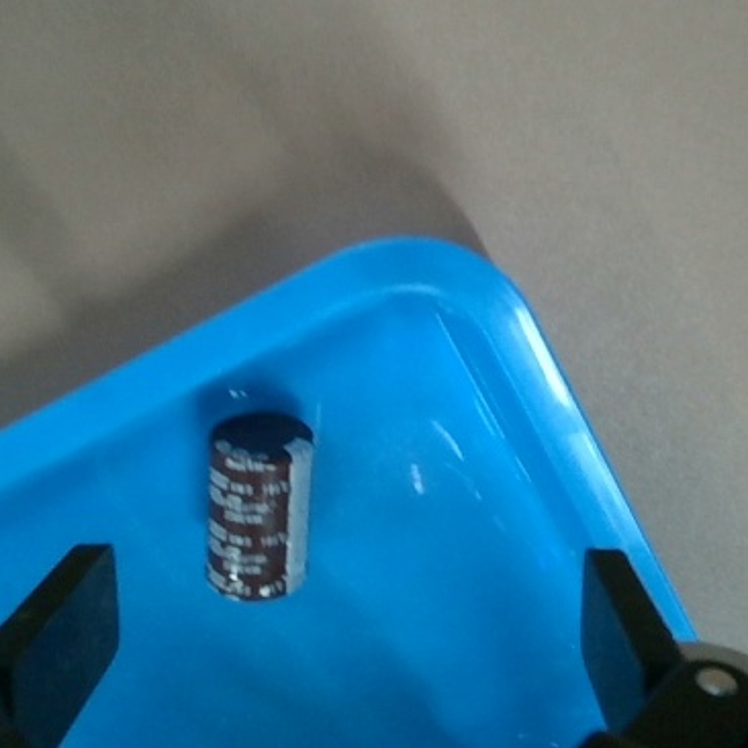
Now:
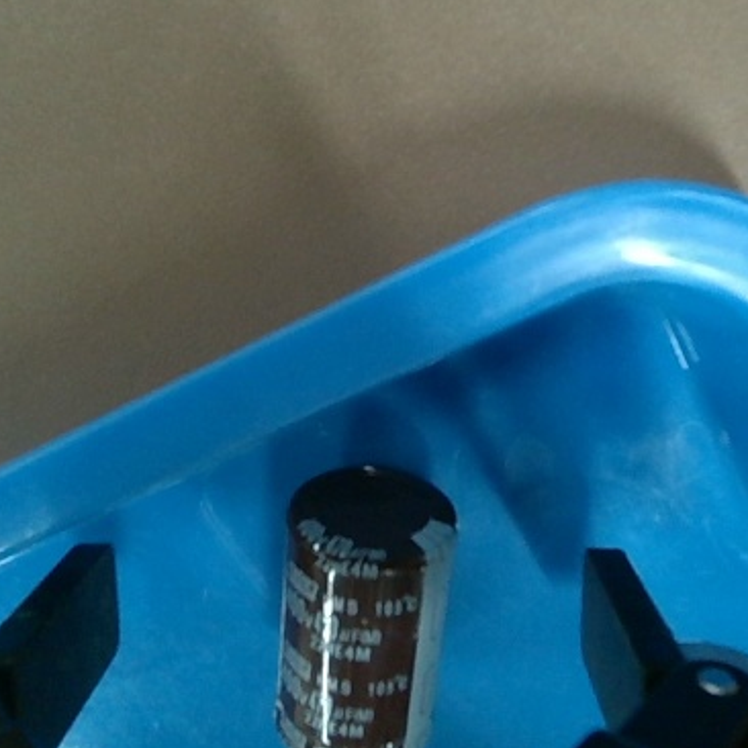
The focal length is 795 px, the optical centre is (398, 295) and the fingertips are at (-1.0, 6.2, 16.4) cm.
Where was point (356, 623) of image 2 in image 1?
[252, 500]
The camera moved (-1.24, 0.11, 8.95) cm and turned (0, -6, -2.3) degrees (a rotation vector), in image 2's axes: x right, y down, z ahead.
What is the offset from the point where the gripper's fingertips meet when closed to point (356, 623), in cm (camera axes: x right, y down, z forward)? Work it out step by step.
In image 1: (252, 500)
Lens distortion: small
Without the rotation = (252, 500) rotated by (0, 6, 2.3) degrees = (329, 493)
Shift in y = 493 − 623 = -130 px
Pixels from centre = 493 − 295 = 198 px
Depth = (focal length × move down − pixels from centre × move ahead) ÷ shift = (795 × 0.11 − 198 × 8.95) ÷ (-130) = (87.45 − 1772.1) ÷ (-130) = -1684.65 ÷ (-130) = 13.0 cm
Right of the camera = (x − centre x) × depth ÷ focal length = (356 − 398) × 13.0 ÷ 795 = -0.7 cm
Down from the camera = (y − centre y) × depth ÷ focal length = (623 − 295) × 13.0 ÷ 795 = 5.4 cm
Offset = (right, down, depth) − fingertips = (-0.7, 5.4, 13.0) − (-1.0, 6.2, 16.4) = (0.3, -0.8, -3.4) cm
Is that point where the fingertips would close? maybe
